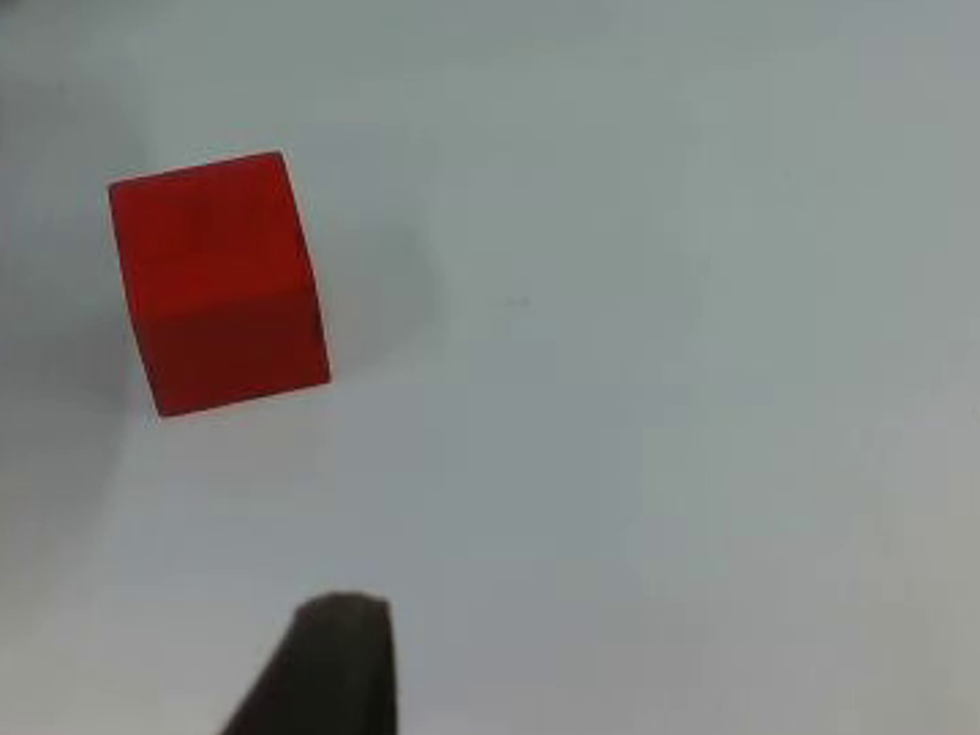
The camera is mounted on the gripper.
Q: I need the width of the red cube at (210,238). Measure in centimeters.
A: 4.7 cm
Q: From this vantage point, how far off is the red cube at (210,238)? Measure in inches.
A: Depth: 17.4 in.
